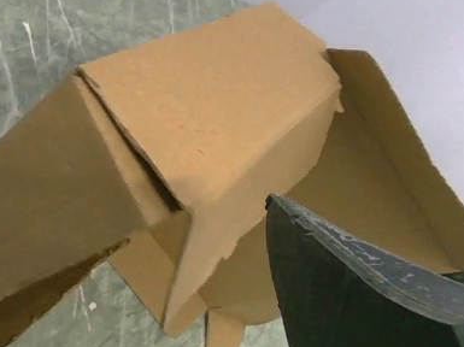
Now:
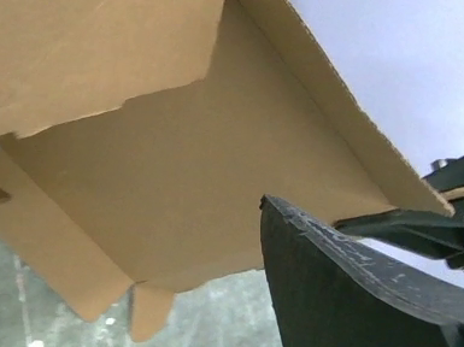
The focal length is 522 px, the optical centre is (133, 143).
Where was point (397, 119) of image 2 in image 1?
hidden
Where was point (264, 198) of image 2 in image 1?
on the gripper
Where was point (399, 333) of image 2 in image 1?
on the gripper
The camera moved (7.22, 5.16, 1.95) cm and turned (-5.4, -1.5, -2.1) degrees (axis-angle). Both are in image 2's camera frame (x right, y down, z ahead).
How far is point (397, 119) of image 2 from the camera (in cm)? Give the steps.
Match in image 1: hidden, so can't triangulate
Depth by eye ~ 83.6 cm
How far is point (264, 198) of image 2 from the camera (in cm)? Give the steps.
Match in image 1: it moves with the camera, so can't triangulate
Depth by eye ~ 15.5 cm
